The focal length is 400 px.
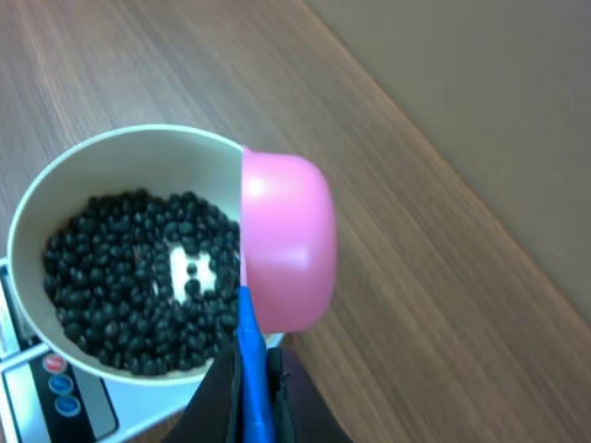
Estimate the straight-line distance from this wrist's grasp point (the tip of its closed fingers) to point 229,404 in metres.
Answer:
0.030

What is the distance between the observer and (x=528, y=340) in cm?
38.2

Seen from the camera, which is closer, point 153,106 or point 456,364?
point 456,364

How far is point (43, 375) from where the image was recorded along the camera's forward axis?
0.800 ft

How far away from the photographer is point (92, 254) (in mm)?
248

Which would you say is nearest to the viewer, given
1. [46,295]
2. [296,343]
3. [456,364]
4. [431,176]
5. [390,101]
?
[46,295]

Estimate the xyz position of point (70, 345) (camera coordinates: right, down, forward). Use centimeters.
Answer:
(-12.2, 6.7, 20.7)

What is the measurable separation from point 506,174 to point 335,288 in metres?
0.228

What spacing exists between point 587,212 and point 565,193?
24 millimetres

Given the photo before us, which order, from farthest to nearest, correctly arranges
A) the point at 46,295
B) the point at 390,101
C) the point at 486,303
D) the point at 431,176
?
the point at 390,101 → the point at 431,176 → the point at 486,303 → the point at 46,295

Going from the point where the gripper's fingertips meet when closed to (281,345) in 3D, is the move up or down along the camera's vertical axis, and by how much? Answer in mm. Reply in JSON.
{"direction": "down", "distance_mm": 63}

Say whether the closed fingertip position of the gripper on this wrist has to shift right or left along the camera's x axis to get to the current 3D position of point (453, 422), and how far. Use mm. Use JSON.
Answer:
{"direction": "right", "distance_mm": 132}

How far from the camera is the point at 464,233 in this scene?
0.430 m

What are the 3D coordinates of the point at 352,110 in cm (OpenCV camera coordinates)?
(6.8, -13.4, 48.7)

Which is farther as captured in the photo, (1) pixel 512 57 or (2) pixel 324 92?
(2) pixel 324 92

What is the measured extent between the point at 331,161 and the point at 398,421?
252mm

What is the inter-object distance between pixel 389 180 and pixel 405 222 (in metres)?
0.053

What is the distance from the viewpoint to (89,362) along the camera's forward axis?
0.193 meters

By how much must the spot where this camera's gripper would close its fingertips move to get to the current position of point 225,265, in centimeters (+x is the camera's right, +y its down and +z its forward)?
(-4.2, -0.3, 19.1)

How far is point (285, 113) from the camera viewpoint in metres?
0.453

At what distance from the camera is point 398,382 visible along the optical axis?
1.074ft

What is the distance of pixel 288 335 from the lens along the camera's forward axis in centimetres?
32.2

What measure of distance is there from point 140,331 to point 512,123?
1.286 ft

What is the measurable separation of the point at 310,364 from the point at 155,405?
12.1 cm

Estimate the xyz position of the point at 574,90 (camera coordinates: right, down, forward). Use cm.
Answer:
(23.8, -11.3, 36.1)

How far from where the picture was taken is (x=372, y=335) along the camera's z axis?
342 mm

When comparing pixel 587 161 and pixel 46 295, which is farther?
pixel 587 161
